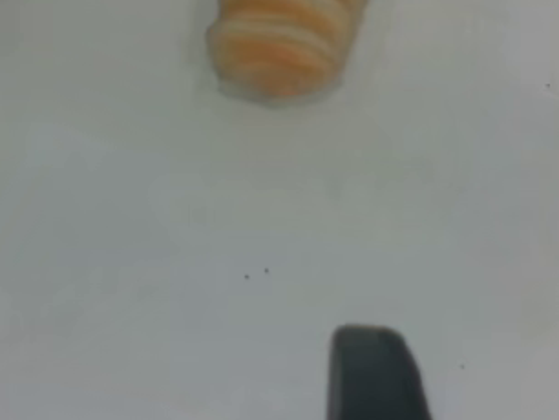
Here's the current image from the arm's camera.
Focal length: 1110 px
Looking through the camera, point (417, 17) is about 528 millimeters away.
From the lens, point (371, 172) is about 497 millimeters away.
The estimated distance from point (477, 105) to point (55, 130) is 191 millimeters.
Seen from the camera, point (55, 130) lies at a depth of 492 millimeters.
